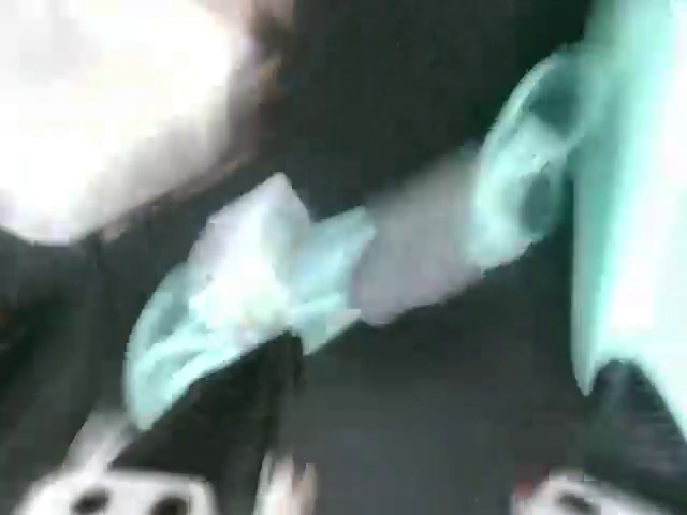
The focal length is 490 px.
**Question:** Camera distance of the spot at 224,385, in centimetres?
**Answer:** 10.0 centimetres.

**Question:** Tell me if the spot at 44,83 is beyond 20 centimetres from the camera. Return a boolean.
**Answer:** False

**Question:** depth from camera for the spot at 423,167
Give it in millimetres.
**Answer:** 122 millimetres.

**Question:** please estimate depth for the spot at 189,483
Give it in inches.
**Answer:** 2.9 inches.

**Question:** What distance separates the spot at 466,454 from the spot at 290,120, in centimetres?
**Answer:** 16.6 centimetres.

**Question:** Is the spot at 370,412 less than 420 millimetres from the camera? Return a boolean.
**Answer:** True

